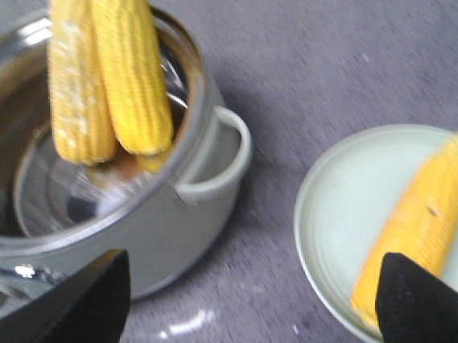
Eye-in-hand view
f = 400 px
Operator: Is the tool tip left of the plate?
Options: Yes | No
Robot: Yes
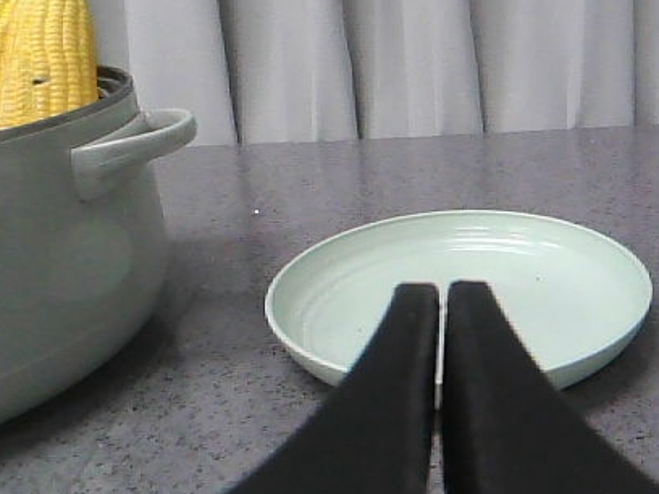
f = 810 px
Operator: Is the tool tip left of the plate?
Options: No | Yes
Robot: Yes
